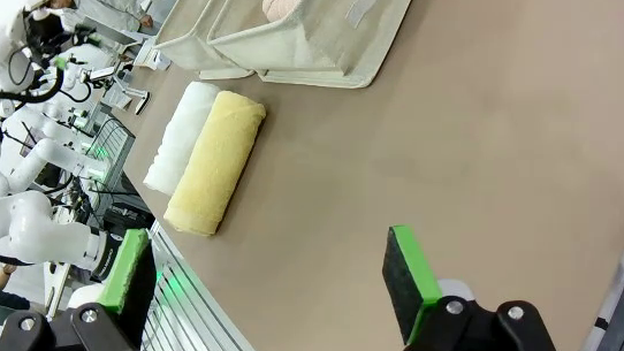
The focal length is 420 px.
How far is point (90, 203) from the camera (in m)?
2.053
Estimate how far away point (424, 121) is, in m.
0.385
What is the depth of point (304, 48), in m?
0.444
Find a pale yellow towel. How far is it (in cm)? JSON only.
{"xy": [217, 163], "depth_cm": 57.5}
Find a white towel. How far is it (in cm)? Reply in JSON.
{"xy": [175, 136], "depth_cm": 70.1}
